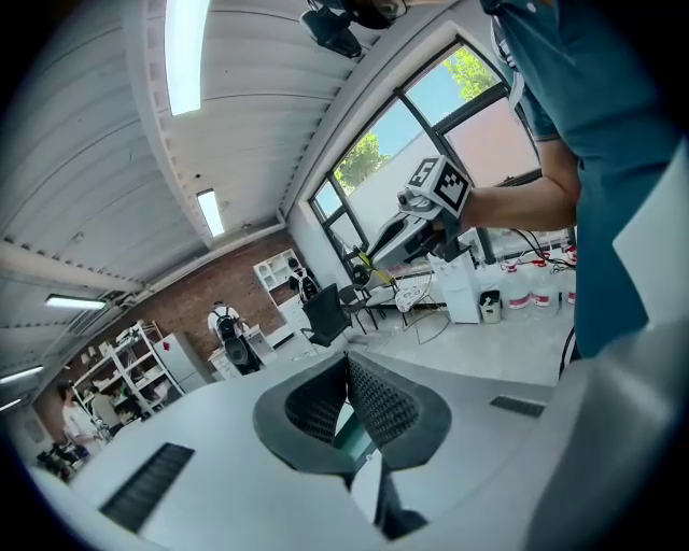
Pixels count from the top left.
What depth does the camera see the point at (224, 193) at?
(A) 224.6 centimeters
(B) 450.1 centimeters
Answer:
(A)
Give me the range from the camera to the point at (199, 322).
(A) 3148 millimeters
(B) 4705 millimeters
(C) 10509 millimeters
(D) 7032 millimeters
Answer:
(A)
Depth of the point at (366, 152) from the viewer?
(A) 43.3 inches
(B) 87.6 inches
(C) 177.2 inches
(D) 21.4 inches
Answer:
(B)
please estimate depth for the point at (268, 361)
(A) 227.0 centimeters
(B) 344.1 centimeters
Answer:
(B)
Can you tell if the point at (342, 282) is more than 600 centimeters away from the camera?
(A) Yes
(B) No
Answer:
(B)
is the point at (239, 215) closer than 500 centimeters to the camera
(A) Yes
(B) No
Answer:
(A)
